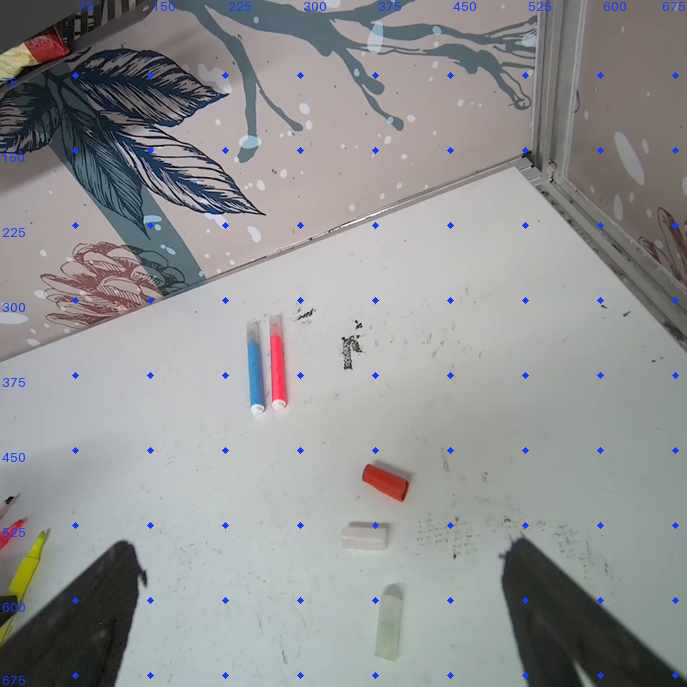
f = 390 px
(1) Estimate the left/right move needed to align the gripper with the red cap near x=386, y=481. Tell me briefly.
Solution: Taken left-right from the claw, the red cap near x=386, y=481 is located 5.8 centimetres right.
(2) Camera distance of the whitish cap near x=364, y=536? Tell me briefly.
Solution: Looking through the camera, the whitish cap near x=364, y=536 is about 31.6 centimetres away.
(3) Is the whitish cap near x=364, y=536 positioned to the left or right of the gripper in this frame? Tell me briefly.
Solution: The whitish cap near x=364, y=536 is positioned to the gripper's right.
